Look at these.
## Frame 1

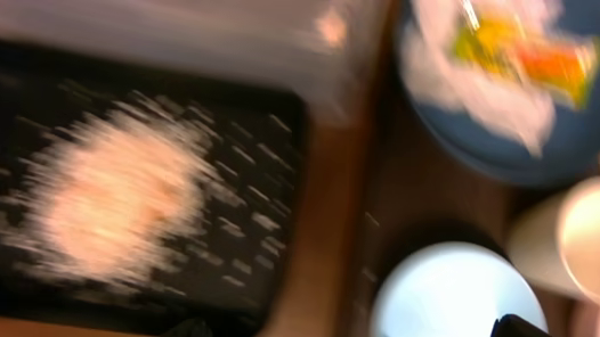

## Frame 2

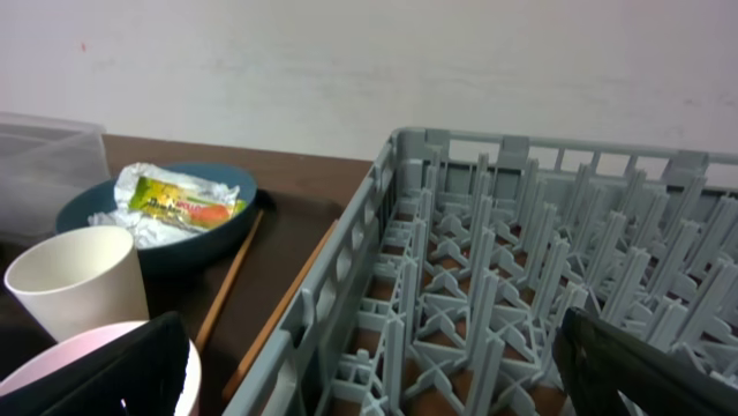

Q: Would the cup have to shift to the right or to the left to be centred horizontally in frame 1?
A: Left.
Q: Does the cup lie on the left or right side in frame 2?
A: Left.
